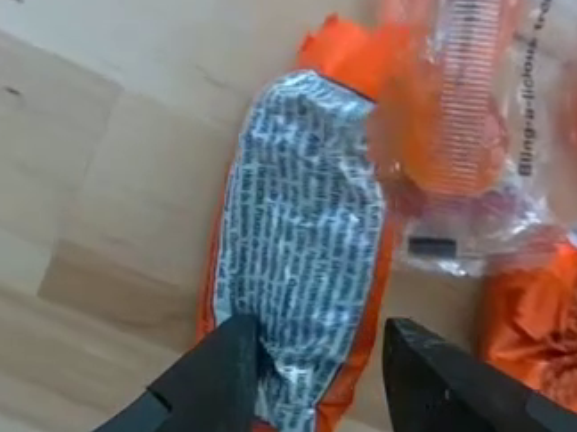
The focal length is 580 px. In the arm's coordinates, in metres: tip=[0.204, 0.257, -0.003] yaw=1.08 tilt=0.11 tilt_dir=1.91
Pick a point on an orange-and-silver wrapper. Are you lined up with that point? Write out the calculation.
Orange-and-silver wrapper: pixel (296, 264)
Going straight down, the gripper lands at: (334, 348)
Offset right in the picture ≈ -0.009 m
Offset up in the picture ≈ 0.020 m
Picture right, in the arm's axes = (cos(yaw), sin(yaw)) = (cos(1.08), sin(1.08)) = (0.471, 0.882)
Picture up, in the arm's axes = (-sin(yaw), cos(yaw)) = (-0.882, 0.471)
Move = offset right × picture right + offset up × picture up = -0.009 × (0.471, 0.882) + 0.020 × (-0.882, 0.471) = (-0.022, 0.001) m
Target = tip + move = (0.204, 0.257) + (-0.022, 0.001) = (0.182, 0.258) m
Length of the move = √((-0.022)² + 0.001²) = 0.022 m
Lined up (within 0.02 m)? 0.022 ≥ 0.02, so no
